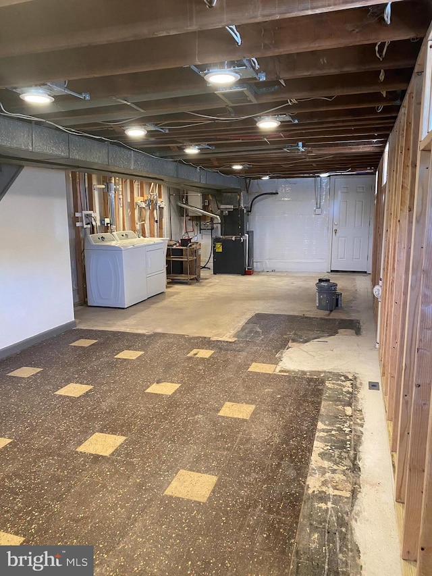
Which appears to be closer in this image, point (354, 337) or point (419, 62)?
point (419, 62)

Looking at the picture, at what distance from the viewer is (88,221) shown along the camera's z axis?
638cm

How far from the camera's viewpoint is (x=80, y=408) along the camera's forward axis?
3.04 metres

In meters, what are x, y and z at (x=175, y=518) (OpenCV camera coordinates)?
(-0.19, 1.06, 1.92)

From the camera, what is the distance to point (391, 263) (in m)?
2.98

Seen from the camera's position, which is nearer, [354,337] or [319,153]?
[354,337]

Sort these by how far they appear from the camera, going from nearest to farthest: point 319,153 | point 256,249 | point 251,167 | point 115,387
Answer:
point 115,387 < point 319,153 < point 251,167 < point 256,249

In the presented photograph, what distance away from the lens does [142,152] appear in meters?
4.96

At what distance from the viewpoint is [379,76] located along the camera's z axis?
8.09 feet

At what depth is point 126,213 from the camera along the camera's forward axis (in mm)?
7543

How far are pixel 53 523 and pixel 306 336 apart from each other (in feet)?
10.9

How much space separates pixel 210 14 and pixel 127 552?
7.28ft

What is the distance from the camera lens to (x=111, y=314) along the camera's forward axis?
5820mm

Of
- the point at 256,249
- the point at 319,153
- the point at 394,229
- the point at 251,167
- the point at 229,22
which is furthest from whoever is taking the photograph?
the point at 256,249

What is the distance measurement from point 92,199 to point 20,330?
2.82 meters

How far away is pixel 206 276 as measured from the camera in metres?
9.17

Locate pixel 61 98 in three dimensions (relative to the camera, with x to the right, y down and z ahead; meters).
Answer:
(-1.06, -1.31, 2.86)

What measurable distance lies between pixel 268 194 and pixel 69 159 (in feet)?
21.1

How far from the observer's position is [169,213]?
9.39m

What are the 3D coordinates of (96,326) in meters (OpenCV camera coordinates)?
(-1.49, 0.48, 5.19)

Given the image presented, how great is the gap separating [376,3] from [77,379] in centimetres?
327

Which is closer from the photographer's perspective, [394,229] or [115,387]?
[394,229]

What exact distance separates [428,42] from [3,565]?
106 inches
